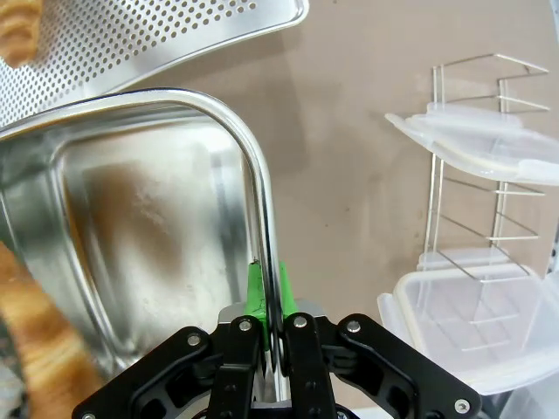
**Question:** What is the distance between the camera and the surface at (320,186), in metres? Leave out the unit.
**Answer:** 0.307

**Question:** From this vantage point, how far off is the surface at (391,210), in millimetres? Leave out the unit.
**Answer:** 309

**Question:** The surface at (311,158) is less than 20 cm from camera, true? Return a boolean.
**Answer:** false

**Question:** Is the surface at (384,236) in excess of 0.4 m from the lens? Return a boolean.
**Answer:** false

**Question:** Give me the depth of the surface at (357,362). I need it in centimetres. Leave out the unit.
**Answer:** 9.6

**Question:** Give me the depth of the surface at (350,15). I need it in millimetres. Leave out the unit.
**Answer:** 272

